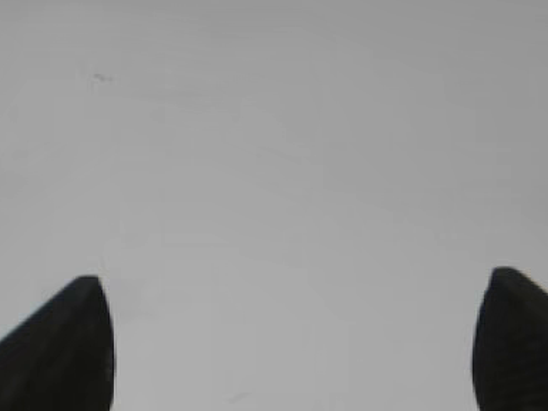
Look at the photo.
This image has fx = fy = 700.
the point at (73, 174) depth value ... 39.5 centimeters
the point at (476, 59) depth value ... 46.0 centimeters
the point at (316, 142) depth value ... 41.3 centimeters
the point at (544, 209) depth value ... 38.8 centimeters
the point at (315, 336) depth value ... 34.1 centimeters
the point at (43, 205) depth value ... 38.3 centimeters
